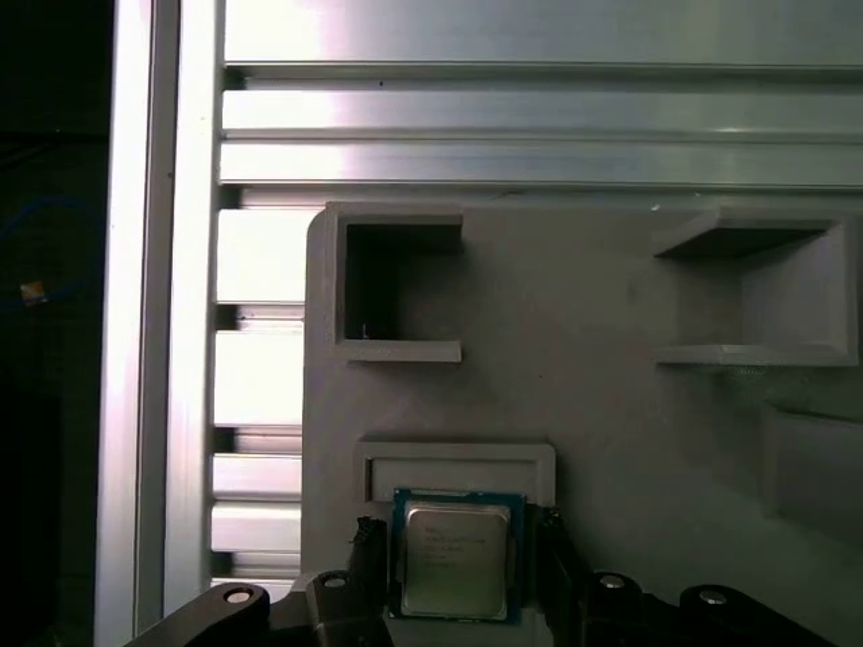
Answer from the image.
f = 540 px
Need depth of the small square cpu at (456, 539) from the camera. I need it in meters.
~0.15 m
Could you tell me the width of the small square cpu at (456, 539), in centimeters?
~3 cm
